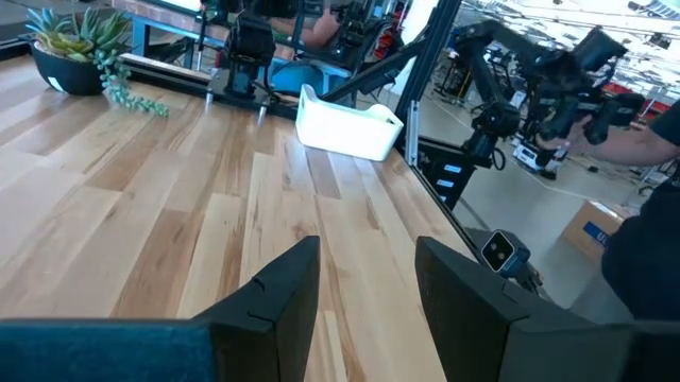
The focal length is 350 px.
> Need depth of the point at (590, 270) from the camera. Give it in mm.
2817
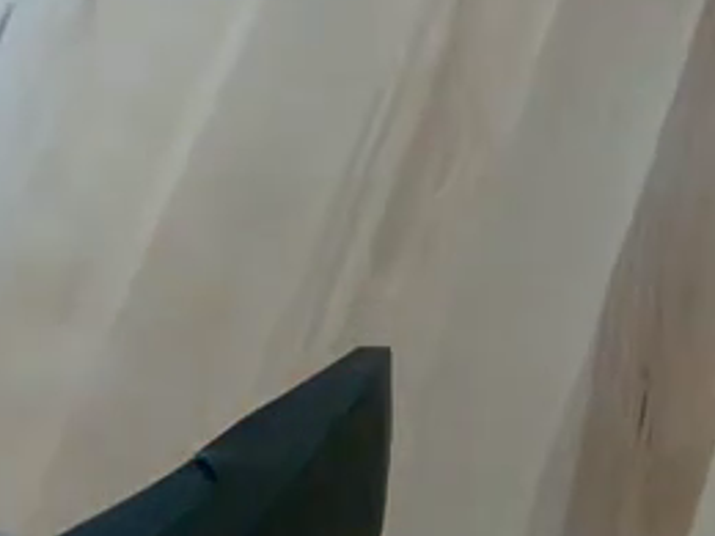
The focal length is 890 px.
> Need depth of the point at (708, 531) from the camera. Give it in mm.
241
